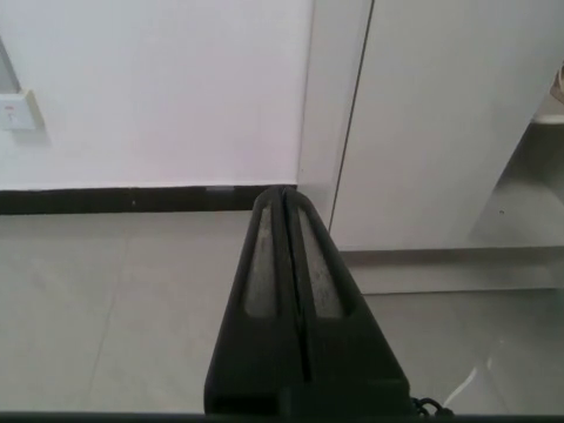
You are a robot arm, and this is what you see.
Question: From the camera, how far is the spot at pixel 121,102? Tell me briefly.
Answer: In camera coordinates, the spot at pixel 121,102 has a depth of 69.5 cm.

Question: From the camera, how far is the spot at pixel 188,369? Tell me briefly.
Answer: In camera coordinates, the spot at pixel 188,369 has a depth of 60.6 cm.

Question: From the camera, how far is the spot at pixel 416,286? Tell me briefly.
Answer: In camera coordinates, the spot at pixel 416,286 has a depth of 75.6 cm.

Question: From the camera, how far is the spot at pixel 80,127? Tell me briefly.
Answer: In camera coordinates, the spot at pixel 80,127 has a depth of 71.4 cm.

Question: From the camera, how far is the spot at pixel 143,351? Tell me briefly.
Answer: In camera coordinates, the spot at pixel 143,351 has a depth of 61.9 cm.

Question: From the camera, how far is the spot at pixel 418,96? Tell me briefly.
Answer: In camera coordinates, the spot at pixel 418,96 has a depth of 47.6 cm.

